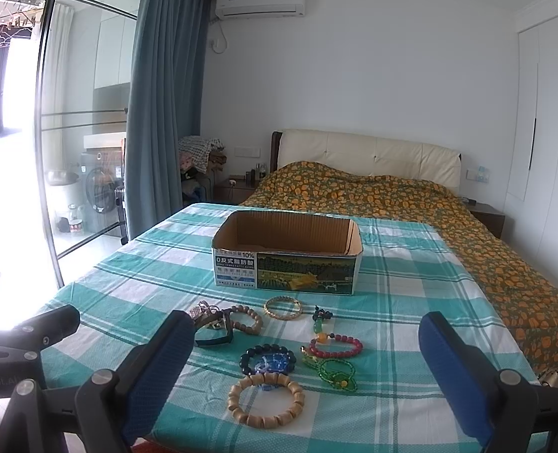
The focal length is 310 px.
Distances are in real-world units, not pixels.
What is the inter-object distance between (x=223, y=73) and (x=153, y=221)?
1.658 meters

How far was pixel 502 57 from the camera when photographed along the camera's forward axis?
2097mm

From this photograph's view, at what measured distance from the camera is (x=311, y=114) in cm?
272.5

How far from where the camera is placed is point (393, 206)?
2238 mm

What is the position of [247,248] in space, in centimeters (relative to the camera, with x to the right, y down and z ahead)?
(-7.8, 5.5, 76.6)

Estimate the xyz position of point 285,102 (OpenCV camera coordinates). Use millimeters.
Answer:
(50, -1174, 2739)

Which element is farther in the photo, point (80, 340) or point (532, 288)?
point (532, 288)

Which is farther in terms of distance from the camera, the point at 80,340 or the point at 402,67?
the point at 402,67

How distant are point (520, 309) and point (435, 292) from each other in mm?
745

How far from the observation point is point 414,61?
2357 millimetres

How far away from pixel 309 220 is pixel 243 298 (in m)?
0.260

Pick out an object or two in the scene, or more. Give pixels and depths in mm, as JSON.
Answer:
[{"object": "box", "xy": [285, 264], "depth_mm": 570}]

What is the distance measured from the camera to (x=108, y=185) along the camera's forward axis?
2.375m

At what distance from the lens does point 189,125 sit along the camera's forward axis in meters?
2.868

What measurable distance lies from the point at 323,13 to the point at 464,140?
1826mm

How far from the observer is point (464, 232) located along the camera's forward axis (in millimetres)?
1741

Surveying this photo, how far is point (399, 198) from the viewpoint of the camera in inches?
90.67

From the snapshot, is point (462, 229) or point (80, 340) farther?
point (462, 229)
